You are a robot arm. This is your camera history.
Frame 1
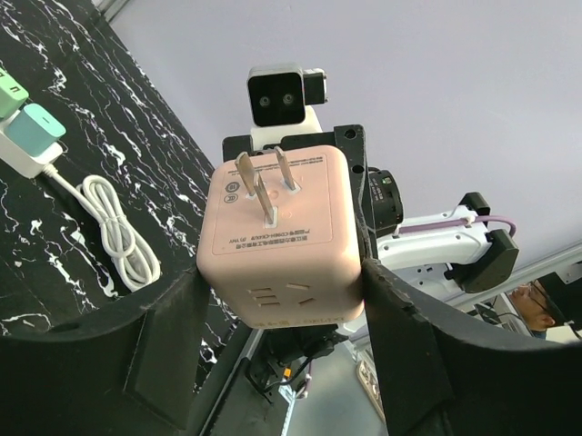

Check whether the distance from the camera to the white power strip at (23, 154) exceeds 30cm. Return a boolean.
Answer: True
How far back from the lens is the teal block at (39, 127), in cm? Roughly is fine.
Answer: ~39cm.
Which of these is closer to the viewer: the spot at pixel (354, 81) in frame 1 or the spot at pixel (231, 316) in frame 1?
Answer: The spot at pixel (231, 316) in frame 1.
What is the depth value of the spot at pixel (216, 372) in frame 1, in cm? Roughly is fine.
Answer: ~52cm.
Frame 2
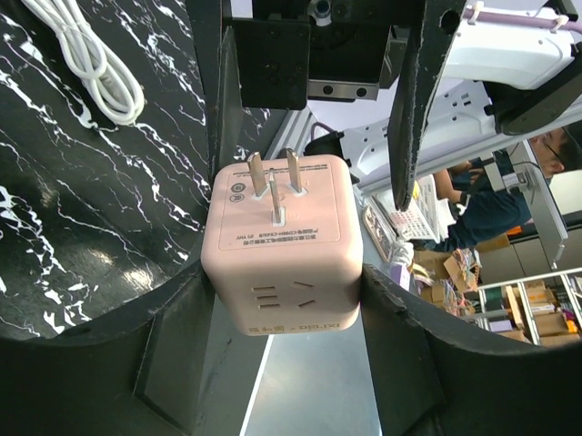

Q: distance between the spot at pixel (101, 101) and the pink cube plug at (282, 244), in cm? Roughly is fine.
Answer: ~34cm.
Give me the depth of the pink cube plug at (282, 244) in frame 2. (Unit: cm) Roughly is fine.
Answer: ~12cm.
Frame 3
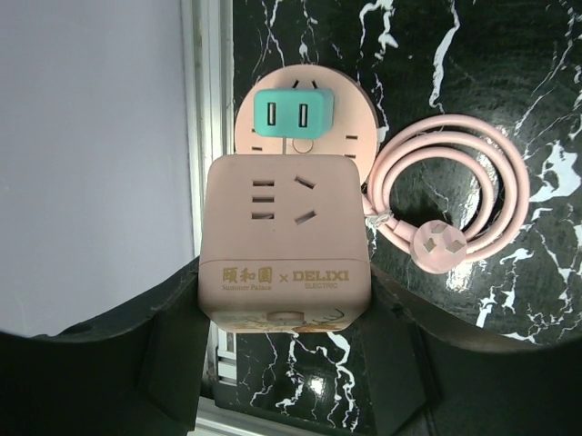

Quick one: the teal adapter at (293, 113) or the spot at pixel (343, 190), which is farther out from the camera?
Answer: The teal adapter at (293, 113).
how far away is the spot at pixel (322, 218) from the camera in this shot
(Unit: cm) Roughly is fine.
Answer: ~12cm.
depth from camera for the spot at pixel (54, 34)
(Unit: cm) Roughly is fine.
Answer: ~19cm.
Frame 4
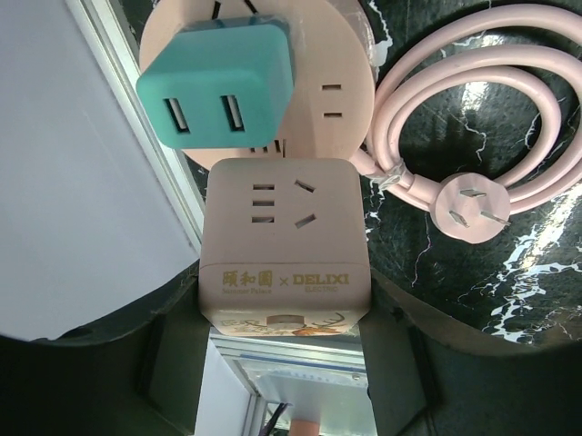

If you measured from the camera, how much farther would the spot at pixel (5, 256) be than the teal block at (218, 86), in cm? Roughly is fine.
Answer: ~8cm.
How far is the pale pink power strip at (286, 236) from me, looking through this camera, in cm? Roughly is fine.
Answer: ~12cm.
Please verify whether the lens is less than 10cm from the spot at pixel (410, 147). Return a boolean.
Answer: False
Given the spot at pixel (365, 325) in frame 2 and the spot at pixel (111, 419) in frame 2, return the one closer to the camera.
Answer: The spot at pixel (111, 419) in frame 2.
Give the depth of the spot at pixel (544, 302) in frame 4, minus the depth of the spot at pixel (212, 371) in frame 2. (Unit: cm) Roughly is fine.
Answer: -12cm.
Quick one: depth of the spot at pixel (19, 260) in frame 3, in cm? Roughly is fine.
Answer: ~19cm.
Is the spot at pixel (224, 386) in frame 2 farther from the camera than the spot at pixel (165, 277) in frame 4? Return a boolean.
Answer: True
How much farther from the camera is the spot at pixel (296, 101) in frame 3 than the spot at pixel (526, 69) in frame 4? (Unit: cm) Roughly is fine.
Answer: 4cm.
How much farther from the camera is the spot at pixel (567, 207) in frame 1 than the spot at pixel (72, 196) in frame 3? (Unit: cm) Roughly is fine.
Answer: 53cm.
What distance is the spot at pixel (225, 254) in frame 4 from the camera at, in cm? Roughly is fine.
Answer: ~11cm.
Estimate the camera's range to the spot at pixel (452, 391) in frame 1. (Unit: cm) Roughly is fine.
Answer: ~7cm.
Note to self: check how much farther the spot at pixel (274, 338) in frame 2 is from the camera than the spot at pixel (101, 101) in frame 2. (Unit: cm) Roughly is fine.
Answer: ~13cm.
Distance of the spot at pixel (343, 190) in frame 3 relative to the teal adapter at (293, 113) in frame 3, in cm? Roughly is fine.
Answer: ~9cm.
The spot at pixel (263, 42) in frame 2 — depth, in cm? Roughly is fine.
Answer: ~18cm.
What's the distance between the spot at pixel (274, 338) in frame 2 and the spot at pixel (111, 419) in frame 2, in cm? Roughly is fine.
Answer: ~45cm.
